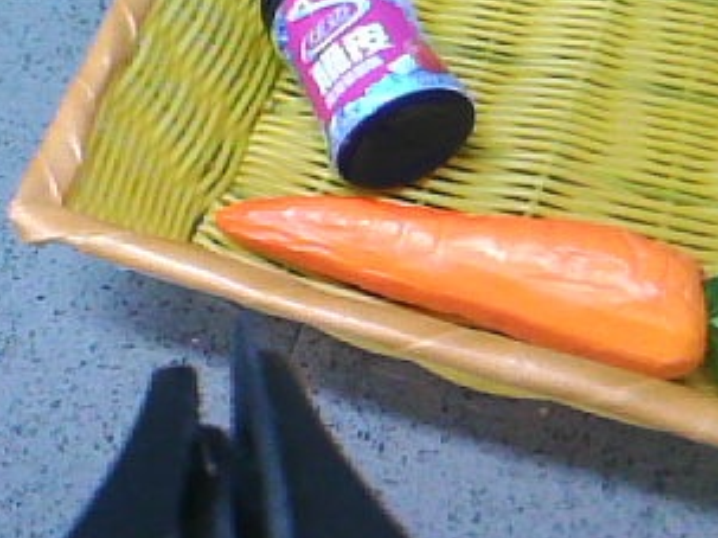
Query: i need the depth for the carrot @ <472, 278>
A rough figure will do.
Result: Approximately 338 mm
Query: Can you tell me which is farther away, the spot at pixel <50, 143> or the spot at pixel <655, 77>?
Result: The spot at pixel <655, 77>
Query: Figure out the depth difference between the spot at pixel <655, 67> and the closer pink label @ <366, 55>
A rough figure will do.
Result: Approximately 70 mm
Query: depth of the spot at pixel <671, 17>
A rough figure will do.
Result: Approximately 439 mm
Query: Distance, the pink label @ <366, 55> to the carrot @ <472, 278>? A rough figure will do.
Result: Approximately 76 mm
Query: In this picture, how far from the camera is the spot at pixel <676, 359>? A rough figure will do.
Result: Approximately 327 mm
